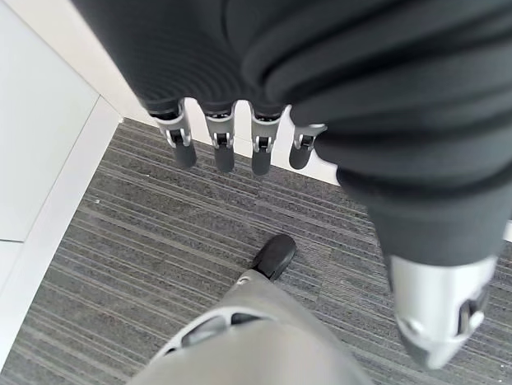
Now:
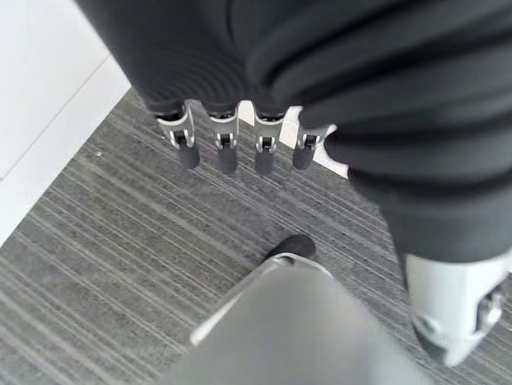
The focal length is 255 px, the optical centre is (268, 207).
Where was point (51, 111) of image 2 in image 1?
[50, 177]
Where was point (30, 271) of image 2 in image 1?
[62, 311]
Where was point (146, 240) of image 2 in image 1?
[152, 266]
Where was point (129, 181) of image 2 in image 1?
[127, 219]
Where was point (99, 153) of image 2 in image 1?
[97, 201]
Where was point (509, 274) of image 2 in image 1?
hidden
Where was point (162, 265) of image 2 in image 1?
[169, 285]
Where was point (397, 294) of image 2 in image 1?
[373, 269]
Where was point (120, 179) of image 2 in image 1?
[119, 219]
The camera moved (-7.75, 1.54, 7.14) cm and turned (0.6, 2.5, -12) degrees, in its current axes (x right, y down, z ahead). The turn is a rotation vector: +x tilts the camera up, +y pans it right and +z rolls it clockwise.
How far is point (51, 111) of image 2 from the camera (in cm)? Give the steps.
Match in image 1: (50, 177)
Lens distortion: small
With the camera's turn undone = (50, 177) rotated by (-0.6, -2.5, 12) degrees = (42, 131)
Parallax in y = 131 - 111 = 20 px
Pixels from centre = 131 - 207 = -76 px
Depth = (focal length × move down - pixels from centre × move ahead) / parallax = (255 × 1.54 - (-76) × 7.14) / 20 = (392.7 - (-542.64)) / 20 = 935.34 / 20 = 46.8 cm
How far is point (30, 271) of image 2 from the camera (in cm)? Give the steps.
Match in image 1: (62, 311)
Lens distortion: small
With the camera's turn undone = (62, 311) rotated by (-0.6, -2.5, 12) degrees = (24, 270)
Parallax in x = 24 - 30 = -6 px, too small to triangulate
Depth ≈ 51.4 cm
